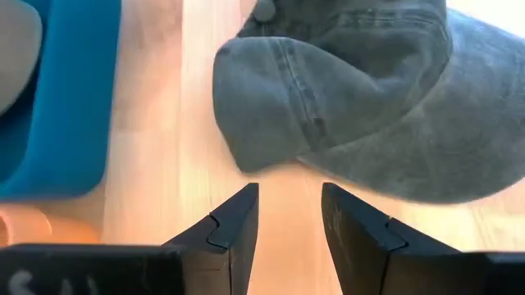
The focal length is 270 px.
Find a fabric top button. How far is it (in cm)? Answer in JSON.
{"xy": [267, 15], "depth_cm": 18.8}
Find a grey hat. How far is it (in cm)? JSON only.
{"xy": [369, 87], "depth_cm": 15.5}
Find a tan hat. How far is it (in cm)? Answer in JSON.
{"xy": [20, 24], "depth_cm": 17.4}
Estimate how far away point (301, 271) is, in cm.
14.9
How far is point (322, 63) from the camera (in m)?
0.161
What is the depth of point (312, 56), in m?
0.162
